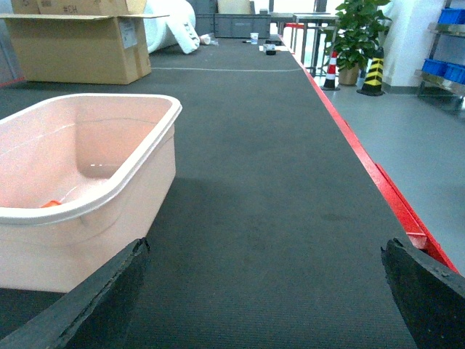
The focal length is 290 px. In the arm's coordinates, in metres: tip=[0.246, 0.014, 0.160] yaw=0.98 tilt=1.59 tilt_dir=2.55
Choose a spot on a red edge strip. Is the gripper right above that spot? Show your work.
Red edge strip: at (422, 239)
Spot straight below the gripper: below the picture
Gap right in the picture ≈ 0.264 m
Gap up in the picture ≈ 0.260 m
Picture right, in the arm's axes = (cos(yaw), sin(yaw)) = (cos(0.98), sin(0.98)) = (0.557, 0.830)
Picture up, in the arm's axes = (-sin(yaw), cos(yaw)) = (-0.830, 0.557)
Move = gap right * picture right + gap up * picture up = 0.264 * (0.557, 0.830) + 0.260 * (-0.830, 0.557) = (-0.069, 0.364) m
Target = tip + move = (0.246, 0.014) + (-0.069, 0.364) = (0.177, 0.378) m
Length of the move = sqrt((-0.069)^2 + 0.364^2) = 0.370 m
Lined up (within 0.02 m)? 0.370 >= 0.02, so no
